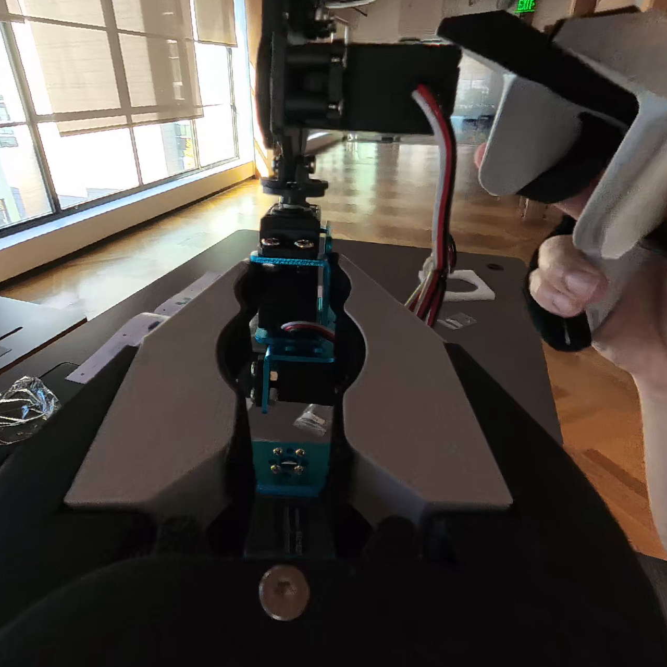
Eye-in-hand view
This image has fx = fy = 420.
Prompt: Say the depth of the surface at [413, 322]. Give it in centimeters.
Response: 10.3 cm

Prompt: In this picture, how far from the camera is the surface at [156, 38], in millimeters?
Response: 4375 mm

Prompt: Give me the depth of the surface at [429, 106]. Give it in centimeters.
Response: 9.9 cm

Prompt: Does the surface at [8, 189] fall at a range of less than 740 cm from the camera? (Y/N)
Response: Y

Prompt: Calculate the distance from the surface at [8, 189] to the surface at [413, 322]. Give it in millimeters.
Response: 4414 mm

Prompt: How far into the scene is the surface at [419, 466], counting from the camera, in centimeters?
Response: 7.2 cm

